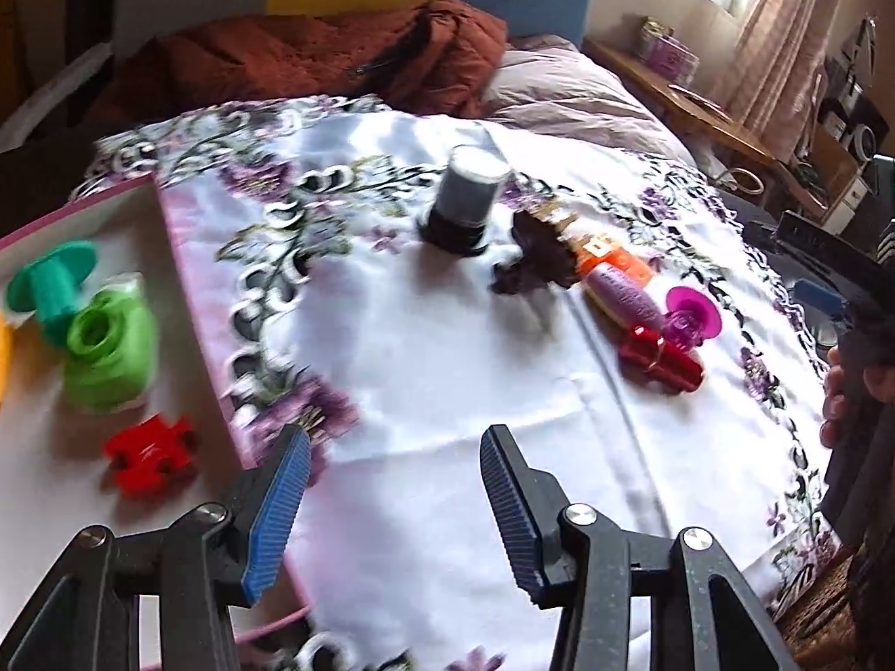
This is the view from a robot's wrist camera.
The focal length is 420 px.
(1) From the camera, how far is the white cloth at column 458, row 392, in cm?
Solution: Approximately 22.4 cm
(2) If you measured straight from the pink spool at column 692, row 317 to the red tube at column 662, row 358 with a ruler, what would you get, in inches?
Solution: Approximately 2.0 in
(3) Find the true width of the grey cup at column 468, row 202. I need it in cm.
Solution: Approximately 3.9 cm
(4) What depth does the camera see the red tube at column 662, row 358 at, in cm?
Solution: Approximately 24.3 cm
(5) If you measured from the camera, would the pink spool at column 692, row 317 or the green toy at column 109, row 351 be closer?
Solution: The green toy
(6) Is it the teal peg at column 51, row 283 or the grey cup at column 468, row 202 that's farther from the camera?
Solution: The grey cup
